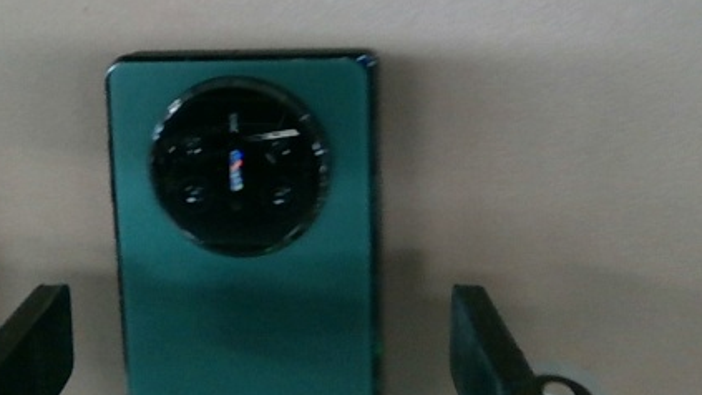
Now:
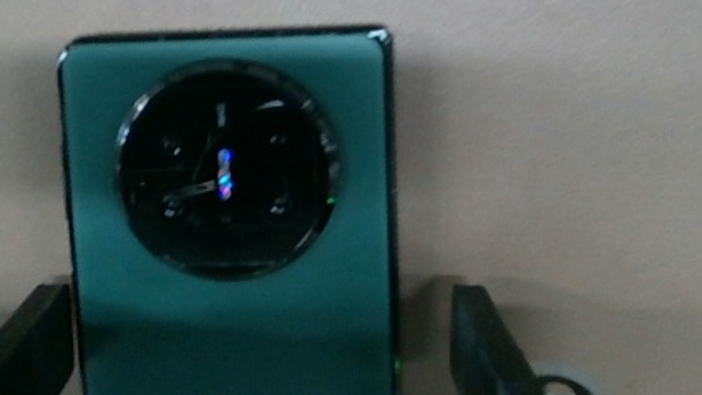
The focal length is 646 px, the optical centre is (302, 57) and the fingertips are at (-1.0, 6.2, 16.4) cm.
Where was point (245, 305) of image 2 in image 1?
[252, 277]
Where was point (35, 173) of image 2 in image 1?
[90, 162]
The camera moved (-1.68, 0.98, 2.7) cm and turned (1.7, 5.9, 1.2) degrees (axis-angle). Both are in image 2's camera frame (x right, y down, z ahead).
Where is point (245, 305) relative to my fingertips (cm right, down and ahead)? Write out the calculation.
Same point in image 1: (252, 277)
Lens distortion: small
Corrected for the turn = (252, 277) rotated by (-1.7, -5.9, -1.2) degrees = (188, 303)
Disparity in x = 188 - 245 = -57 px
Pixels from centre = 188 - 302 = -114 px
Depth = (focal length * move right - pixels from centre * move ahead) / disparity = (646 * (-1.68) - (-114) * 2.7) / (-57) = (-1085.28 - (-307.8)) / (-57) = -777.48 / (-57) = 13.6 cm
Right of the camera = (x - centre x) * depth / focal length = (245 - 302) * 13.6 / 646 = -1.2 cm
Down from the camera = (y - centre y) * depth / focal length = (305 - 57) * 13.6 / 646 = 5.2 cm
Offset = (right, down, depth) - fingertips = (-1.2, 5.2, 13.6) - (-1.0, 6.2, 16.4) = (-0.2, -1.0, -2.8) cm
Would closing now pinch that exact spot? maybe
